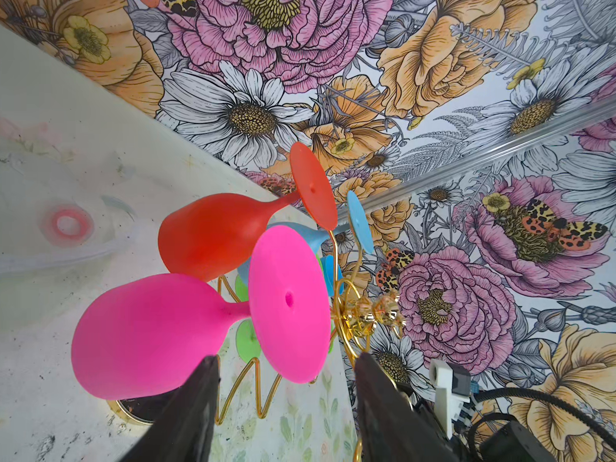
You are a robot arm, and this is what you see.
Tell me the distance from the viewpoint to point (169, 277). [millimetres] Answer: 180 millimetres.
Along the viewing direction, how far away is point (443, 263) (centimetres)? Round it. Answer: 85 centimetres.
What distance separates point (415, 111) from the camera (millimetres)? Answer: 634 millimetres.
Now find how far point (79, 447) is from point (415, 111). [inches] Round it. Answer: 31 inches.
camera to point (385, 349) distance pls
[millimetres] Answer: 870 millimetres.
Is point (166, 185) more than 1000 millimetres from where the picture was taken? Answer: No.
